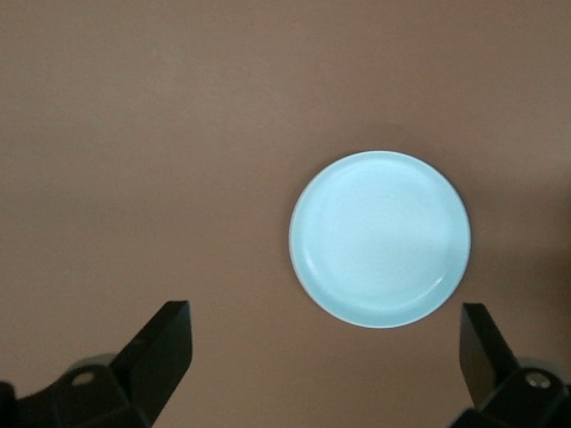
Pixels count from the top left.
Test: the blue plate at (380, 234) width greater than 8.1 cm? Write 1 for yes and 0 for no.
1

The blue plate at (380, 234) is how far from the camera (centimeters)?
49.1

